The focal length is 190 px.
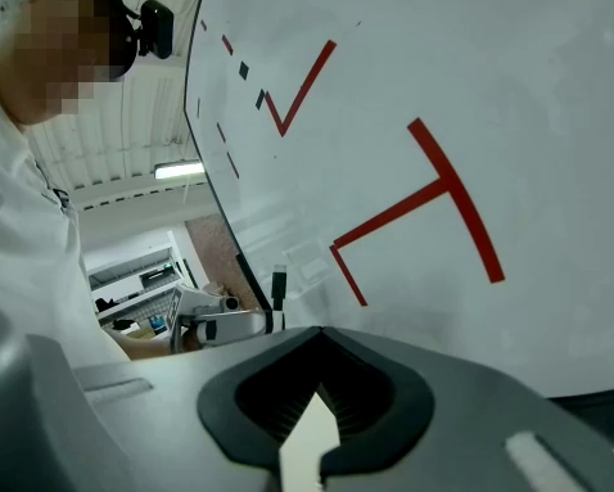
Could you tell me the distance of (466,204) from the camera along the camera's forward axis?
9.8 centimetres

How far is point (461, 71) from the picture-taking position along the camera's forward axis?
0.06 m

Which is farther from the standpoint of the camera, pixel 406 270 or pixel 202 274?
pixel 202 274

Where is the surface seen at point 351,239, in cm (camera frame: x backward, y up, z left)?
(-19.1, 0.6, -4.4)

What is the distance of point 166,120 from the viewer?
1.67 m

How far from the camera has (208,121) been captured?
39.3 cm

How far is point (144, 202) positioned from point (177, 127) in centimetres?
150.4

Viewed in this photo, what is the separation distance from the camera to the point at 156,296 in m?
2.08

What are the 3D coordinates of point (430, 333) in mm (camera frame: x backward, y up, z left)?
(-157, -86, -116)

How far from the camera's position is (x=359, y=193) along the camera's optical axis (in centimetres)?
16.1

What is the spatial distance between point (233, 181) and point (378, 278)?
350 millimetres

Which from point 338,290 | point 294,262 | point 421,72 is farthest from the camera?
point 294,262

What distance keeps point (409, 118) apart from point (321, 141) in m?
0.09

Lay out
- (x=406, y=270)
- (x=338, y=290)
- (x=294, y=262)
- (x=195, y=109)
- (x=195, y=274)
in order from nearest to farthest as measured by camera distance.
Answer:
(x=406, y=270), (x=338, y=290), (x=294, y=262), (x=195, y=109), (x=195, y=274)

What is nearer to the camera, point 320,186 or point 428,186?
point 428,186

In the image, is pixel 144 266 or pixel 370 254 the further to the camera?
pixel 144 266

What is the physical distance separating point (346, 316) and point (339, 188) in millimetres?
173

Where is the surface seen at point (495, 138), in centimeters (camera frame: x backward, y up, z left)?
(-6.9, 5.9, -10.4)

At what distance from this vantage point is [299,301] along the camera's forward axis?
0.35 meters

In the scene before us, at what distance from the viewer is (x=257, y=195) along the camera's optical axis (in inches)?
12.60

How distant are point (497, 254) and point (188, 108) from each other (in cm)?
82.8

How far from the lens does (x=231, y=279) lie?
569.9 centimetres

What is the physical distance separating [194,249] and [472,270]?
714.9 centimetres
